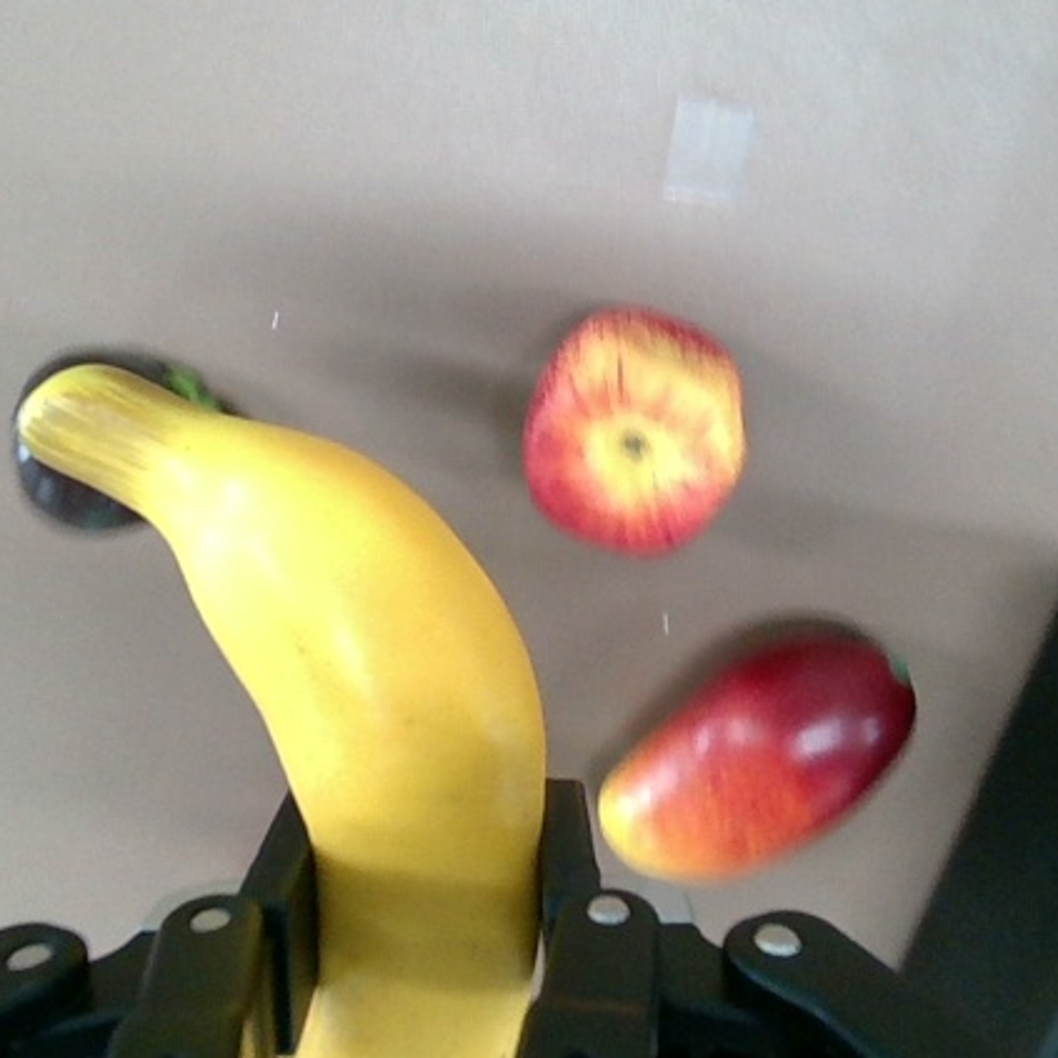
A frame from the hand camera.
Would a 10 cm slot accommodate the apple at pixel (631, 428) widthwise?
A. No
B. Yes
B.
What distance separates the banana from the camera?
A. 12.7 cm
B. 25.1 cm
A.
